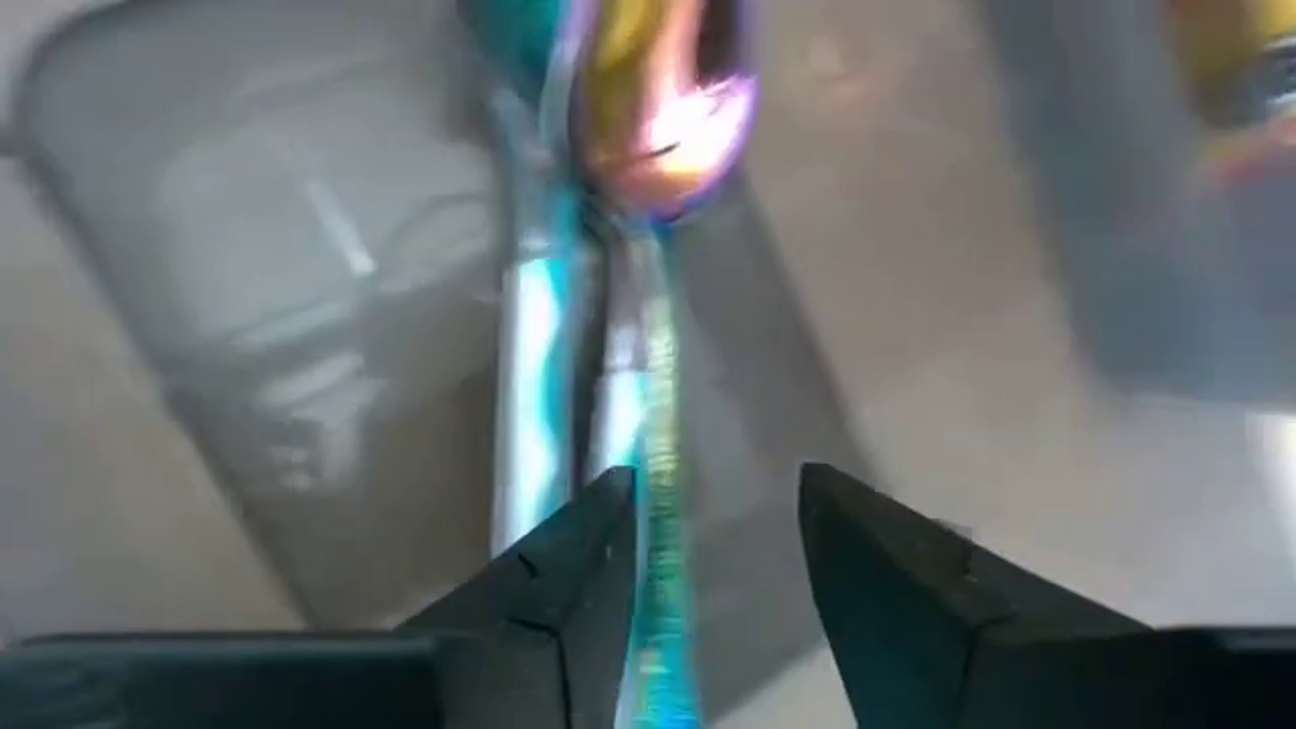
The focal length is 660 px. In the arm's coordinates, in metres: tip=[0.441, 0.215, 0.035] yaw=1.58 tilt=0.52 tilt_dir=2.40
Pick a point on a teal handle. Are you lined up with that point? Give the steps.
Teal handle: at (653, 531)
Where the gripper would land: (691, 478)
Error right in the picture ≈ -0.008 m
Error up in the picture ≈ -0.009 m
Picture right, in the arm's axes = (cos(yaw), sin(yaw)) = (cos(1.58), sin(1.58)) = (-0.009, 1.000)
Picture up, in the arm's axes = (-sin(yaw), cos(yaw)) = (-1.000, -0.009)
Move = error right · picture right + error up · picture up = -0.008 · (-0.009, 1.000) + (-0.009) · (-1.000, -0.009) = (0.009, -0.008) m
Goal = tip + move = (0.441, 0.215) + (0.009, -0.008) = (0.450, 0.207) m
Length of the move = √(0.009² + (-0.008)²) = 0.012 m
Lined up (within 0.02 m)? 0.012 < 0.02, so yes
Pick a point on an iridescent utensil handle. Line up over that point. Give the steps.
Iridescent utensil handle: at (659, 408)
Where the gripper would land: (691, 478)
Error right in the picture ≈ -0.006 m
Error up in the picture ≈ 0.013 m
Picture right, in the arm's axes = (cos(yaw), sin(yaw)) = (cos(1.58), sin(1.58)) = (-0.009, 1.000)
Picture up, in the arm's axes = (-sin(yaw), cos(yaw)) = (-1.000, -0.009)
Move = error right · picture right + error up · picture up = -0.006 · (-0.009, 1.000) + 0.013 · (-1.000, -0.009) = (-0.013, -0.006) m
Goal = tip + move = (0.441, 0.215) + (-0.013, -0.006) = (0.428, 0.209) m
Length of the move = √((-0.013)² + (-0.006)²) = 0.014 m
Lined up already (within 0.02 m)? 0.014 < 0.02, so yes
